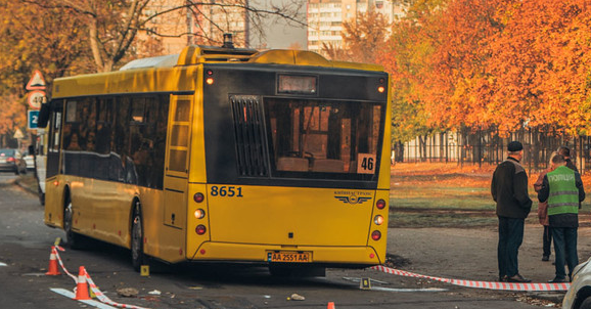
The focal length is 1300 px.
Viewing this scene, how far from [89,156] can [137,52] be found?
1560 inches

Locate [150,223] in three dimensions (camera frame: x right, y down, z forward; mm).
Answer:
(-1996, 952, 18012)

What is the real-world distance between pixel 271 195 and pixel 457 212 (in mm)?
18877

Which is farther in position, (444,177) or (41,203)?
(444,177)

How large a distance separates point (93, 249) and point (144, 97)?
542 centimetres

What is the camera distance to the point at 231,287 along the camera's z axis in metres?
16.8

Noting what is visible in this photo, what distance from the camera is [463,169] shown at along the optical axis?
71.3 meters

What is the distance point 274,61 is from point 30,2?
66.9 feet

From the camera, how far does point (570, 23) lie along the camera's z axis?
5548 cm

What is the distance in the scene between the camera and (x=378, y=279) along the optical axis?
1840cm

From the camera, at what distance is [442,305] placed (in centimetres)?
1477

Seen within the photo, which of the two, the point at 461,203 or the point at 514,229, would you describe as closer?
the point at 514,229

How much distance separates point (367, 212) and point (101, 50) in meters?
26.5

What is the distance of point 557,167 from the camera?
57.2 feet

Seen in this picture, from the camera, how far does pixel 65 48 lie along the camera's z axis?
49.6 metres

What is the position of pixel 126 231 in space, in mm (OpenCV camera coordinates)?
(-2500, 1140, 19297)

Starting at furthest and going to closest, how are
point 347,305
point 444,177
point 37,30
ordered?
point 444,177, point 37,30, point 347,305

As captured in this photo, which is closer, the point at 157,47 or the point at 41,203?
the point at 41,203

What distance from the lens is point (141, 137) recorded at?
1873 cm

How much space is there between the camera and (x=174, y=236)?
16844 mm

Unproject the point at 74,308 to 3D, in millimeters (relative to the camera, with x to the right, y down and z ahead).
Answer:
(-2357, 1639, 13939)

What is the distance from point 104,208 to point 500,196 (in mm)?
6789

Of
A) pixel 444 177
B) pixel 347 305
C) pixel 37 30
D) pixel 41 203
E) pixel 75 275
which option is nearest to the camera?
pixel 347 305
